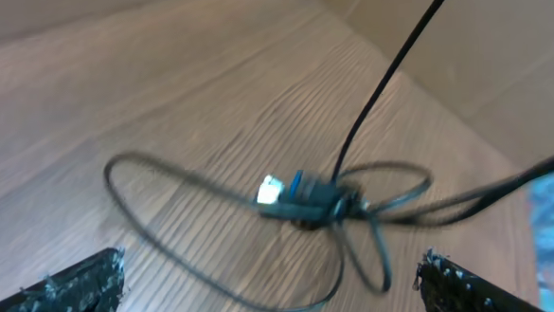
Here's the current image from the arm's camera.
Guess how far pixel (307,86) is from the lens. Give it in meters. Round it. 0.55 meters.
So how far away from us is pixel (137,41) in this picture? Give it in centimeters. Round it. 43 centimeters.
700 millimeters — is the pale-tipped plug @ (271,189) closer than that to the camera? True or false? True.
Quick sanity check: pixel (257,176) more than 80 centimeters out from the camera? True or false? False.
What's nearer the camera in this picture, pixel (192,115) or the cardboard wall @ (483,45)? Pixel (192,115).
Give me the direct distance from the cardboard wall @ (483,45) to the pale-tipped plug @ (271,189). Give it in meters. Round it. 0.59 meters.
